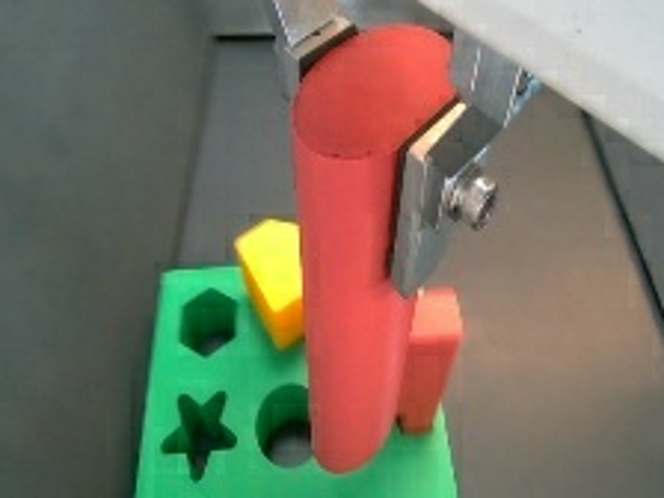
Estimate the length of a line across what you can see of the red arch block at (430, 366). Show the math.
Real size ≈ 9.7 cm
Edge pixels: (420, 430), (443, 290)
Size in pixels = √((443 - 420)² + (430 - 290)²) = 142 px
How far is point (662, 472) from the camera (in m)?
0.392
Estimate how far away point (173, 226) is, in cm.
49.2
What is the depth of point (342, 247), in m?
0.138
